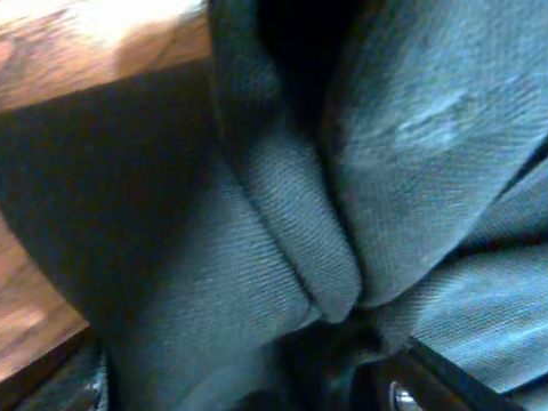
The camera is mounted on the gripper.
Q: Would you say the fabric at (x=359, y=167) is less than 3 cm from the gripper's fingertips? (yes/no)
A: no
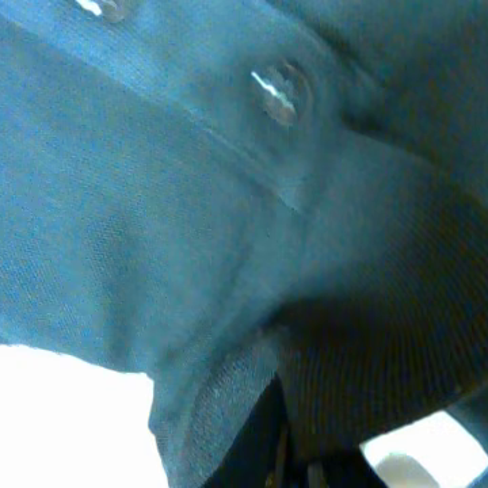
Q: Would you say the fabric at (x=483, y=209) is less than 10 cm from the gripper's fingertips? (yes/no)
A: yes
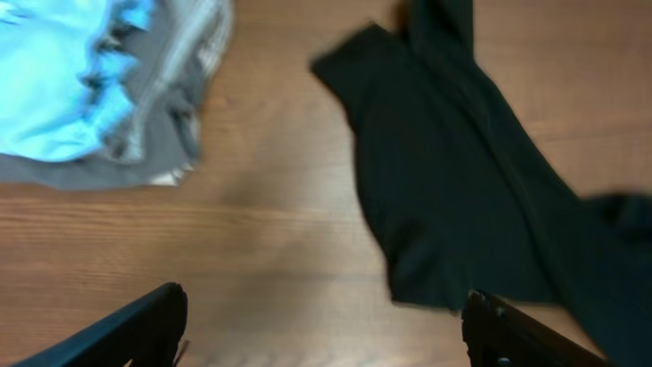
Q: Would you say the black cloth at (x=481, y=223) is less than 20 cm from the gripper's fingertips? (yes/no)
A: no
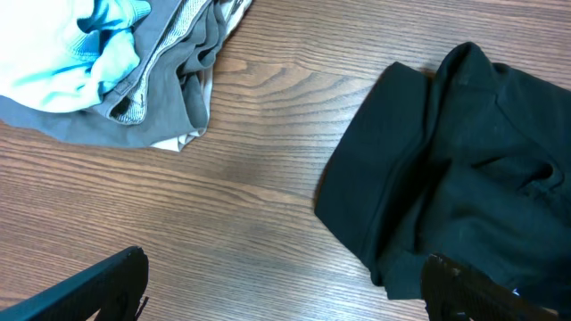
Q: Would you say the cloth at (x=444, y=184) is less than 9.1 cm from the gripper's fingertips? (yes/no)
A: no
